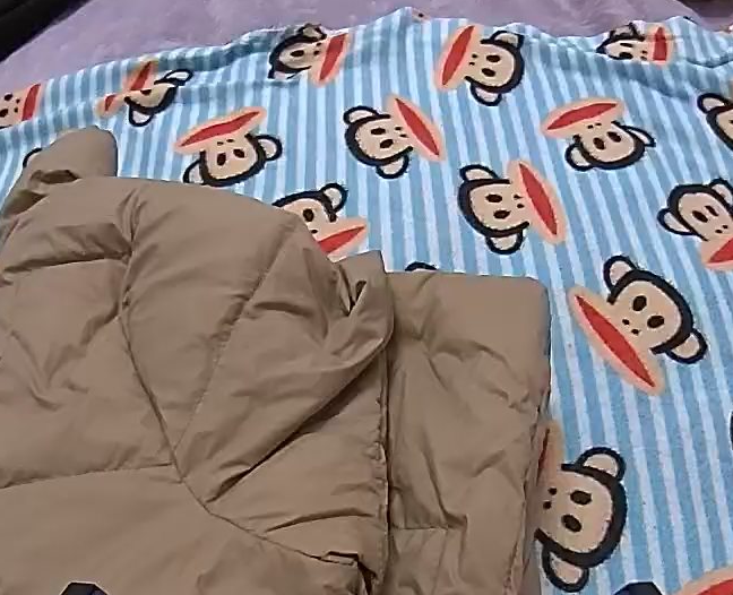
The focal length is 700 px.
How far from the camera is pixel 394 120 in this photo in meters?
0.524

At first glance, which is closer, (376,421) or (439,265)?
(376,421)

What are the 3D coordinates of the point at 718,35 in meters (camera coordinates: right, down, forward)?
(0.308, -0.244, 0.530)

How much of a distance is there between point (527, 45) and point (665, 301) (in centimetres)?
26.0

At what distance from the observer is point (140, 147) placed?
1.742 feet

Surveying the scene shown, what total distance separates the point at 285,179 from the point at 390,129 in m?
0.089

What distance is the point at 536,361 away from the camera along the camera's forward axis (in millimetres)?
297

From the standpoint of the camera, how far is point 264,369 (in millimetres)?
284

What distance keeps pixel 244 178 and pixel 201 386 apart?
10.04 inches

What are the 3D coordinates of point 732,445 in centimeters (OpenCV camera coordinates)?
(20.9, 7.7, 35.0)

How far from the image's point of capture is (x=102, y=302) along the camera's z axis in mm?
327

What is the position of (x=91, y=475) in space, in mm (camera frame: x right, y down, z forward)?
(-116, 72, 268)

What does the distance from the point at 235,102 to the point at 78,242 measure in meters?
0.244

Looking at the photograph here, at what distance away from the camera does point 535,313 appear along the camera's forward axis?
31.1cm

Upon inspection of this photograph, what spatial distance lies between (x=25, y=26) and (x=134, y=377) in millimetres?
586

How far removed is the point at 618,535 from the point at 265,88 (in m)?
0.422

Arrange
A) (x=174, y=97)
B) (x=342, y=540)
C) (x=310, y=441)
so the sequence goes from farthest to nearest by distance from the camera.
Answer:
(x=174, y=97) > (x=310, y=441) > (x=342, y=540)

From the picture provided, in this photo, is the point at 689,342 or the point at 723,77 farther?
the point at 723,77

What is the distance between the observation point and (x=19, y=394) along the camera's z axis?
0.298m

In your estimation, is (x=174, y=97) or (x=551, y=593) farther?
(x=174, y=97)

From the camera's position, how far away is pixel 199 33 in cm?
62.1

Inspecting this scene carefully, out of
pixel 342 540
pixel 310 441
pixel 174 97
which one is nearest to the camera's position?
pixel 342 540

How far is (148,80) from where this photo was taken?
1.884 feet
